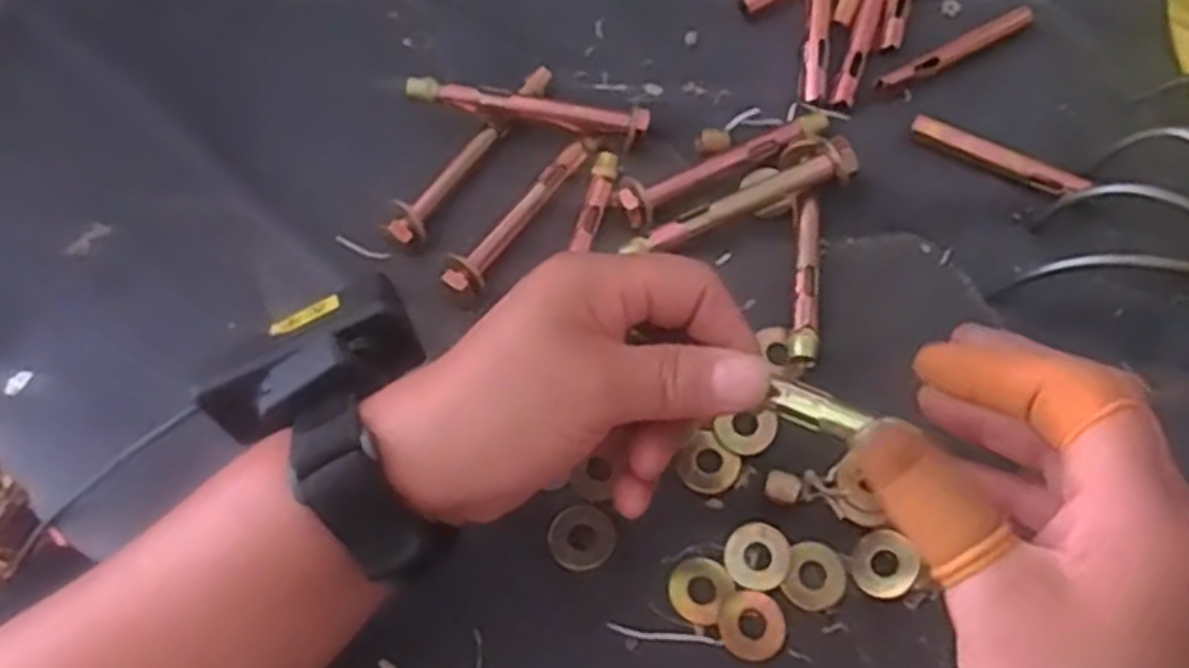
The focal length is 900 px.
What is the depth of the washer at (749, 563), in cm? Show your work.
Edge pixels: (758, 521), (758, 590)
Physical span ≈ 2.6 cm
Span in the image = 590 − 521 = 69 px
Depth = focal length × physical span / span in the image = 900 × 2.6 / 69 = 33.9 cm
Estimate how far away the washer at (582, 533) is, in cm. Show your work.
Edge pixels: (546, 537), (617, 537)
Physical span ≈ 2.6 cm
Span in the image = 617 − 546 = 71 px
Depth = focal length × physical span / span in the image = 900 × 2.6 / 71 = 33.0 cm
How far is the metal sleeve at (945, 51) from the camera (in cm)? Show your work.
Edge pixels: (883, 87), (1032, 11)
Physical span ≈ 7.8 cm
Span in the image = √((1032 − 883)² + (87 − 11)²) = 167 px
Depth = focal length × physical span / span in the image = 900 × 7.8 / 167 = 42.0 cm
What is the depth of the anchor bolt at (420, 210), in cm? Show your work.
Edge pixels: (540, 66), (394, 243)
Physical span ≈ 10.3 cm
Span in the image = √((540 − 394)² + (243 − 66)²) = 229 px
Depth = focal length × physical span / span in the image = 900 × 10.3 / 229 = 40.5 cm
